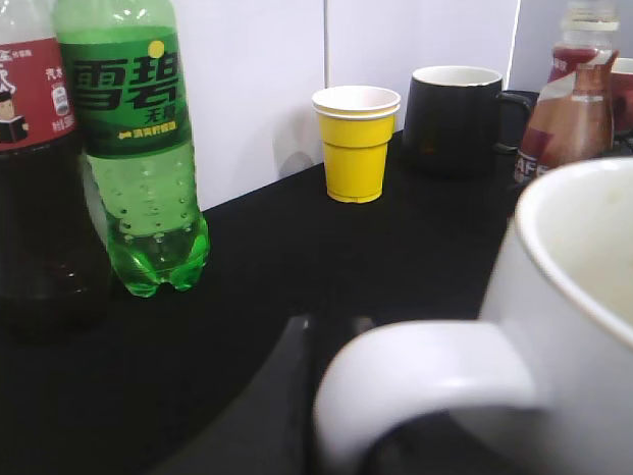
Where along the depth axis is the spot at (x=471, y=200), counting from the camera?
42.0 cm
